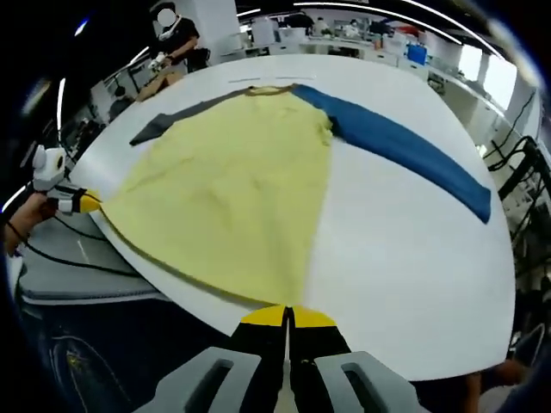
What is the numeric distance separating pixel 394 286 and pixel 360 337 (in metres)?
0.051

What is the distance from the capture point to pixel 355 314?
0.396ft

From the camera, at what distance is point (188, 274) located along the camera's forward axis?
15.1 cm

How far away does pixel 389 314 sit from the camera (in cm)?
11.5

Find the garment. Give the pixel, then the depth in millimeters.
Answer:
[232, 189], 196 millimeters

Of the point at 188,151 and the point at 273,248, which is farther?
the point at 188,151

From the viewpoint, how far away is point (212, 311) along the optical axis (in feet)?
0.434

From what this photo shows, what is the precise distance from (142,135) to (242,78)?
1.222 feet

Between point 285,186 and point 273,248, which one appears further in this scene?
point 285,186

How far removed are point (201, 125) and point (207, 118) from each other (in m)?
0.029

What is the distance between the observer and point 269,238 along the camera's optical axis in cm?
16.1

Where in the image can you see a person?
[172,30]

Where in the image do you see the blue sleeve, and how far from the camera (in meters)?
(405, 146), 0.210 meters

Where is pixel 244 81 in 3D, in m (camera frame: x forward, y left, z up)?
(0.448, 0.127, 0.448)

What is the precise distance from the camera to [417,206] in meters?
0.162

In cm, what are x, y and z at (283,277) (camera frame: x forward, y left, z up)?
(14.2, 0.1, -4.5)

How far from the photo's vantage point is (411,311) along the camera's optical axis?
113mm

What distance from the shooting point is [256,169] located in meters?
0.209

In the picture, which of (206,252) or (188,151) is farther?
(188,151)

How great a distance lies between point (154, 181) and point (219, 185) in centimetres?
13.4
